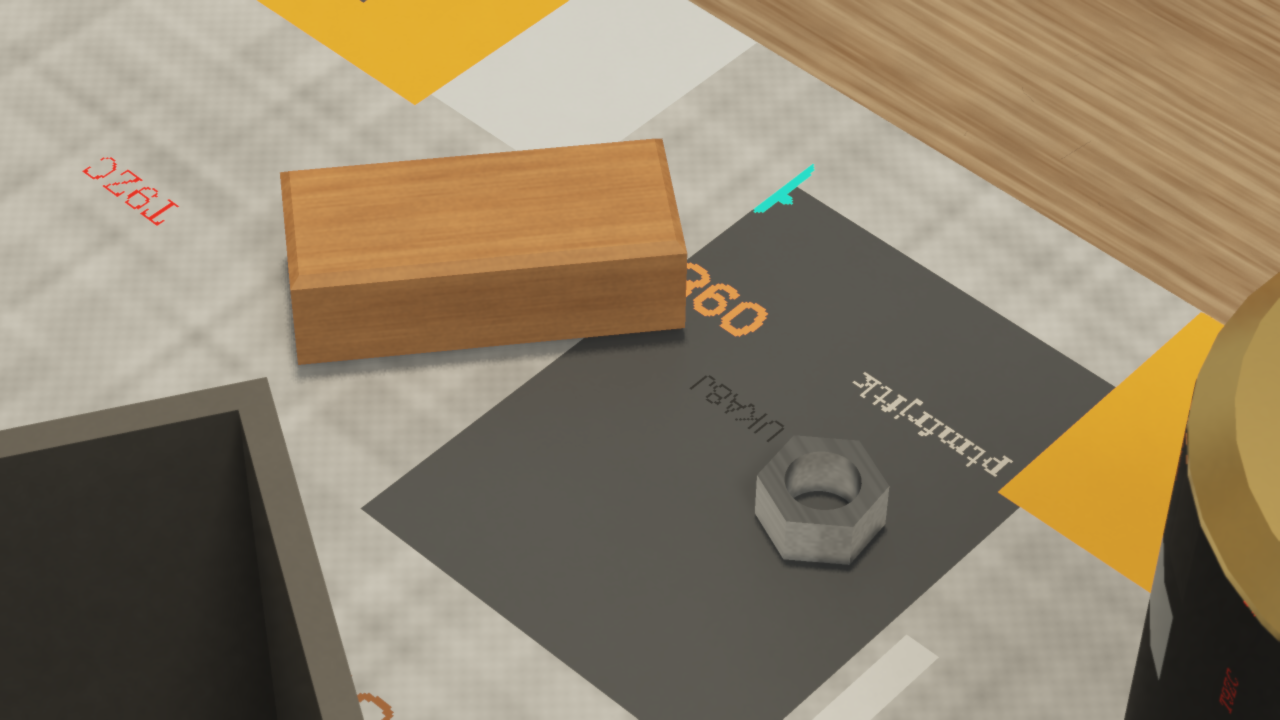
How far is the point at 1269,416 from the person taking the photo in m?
0.299

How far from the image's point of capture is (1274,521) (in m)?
0.290

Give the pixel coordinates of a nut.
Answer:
(826, 474)

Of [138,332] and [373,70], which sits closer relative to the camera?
[138,332]

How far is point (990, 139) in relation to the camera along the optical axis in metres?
1.870

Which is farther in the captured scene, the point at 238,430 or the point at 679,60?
the point at 679,60

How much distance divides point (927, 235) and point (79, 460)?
0.560 ft

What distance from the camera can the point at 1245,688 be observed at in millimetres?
295

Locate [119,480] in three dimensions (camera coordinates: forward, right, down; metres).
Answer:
(0.348, -0.059, 0.014)

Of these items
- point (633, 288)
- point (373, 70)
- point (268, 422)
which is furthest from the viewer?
point (373, 70)

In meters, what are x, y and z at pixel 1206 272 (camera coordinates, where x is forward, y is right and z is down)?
(1.793, 0.332, -0.051)

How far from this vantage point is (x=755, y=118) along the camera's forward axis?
49.1 cm

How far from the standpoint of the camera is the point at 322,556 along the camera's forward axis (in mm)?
428

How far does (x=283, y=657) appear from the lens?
355 mm

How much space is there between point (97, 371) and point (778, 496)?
0.104 m

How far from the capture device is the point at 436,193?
0.451 metres

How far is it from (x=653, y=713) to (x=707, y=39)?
13.8cm

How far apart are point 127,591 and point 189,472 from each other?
0.021m
